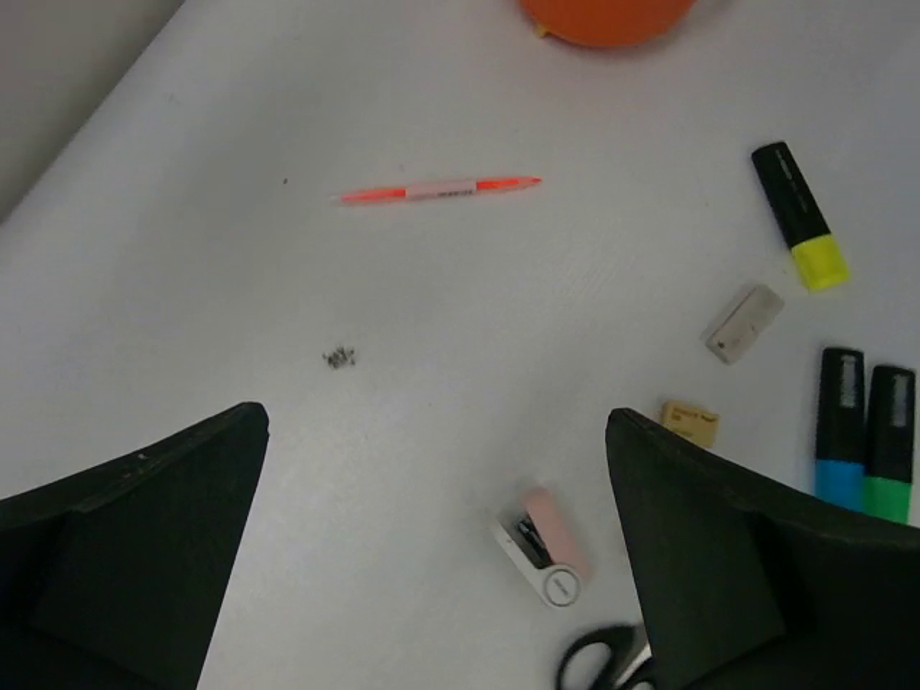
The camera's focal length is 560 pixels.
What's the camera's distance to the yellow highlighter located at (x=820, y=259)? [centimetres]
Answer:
35.6 centimetres
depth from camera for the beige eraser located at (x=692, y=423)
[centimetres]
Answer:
34.7 centimetres
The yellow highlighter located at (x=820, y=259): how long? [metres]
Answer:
0.103 metres
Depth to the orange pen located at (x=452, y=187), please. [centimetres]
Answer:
38.5 centimetres
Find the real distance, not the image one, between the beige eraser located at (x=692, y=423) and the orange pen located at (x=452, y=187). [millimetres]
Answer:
220 millimetres
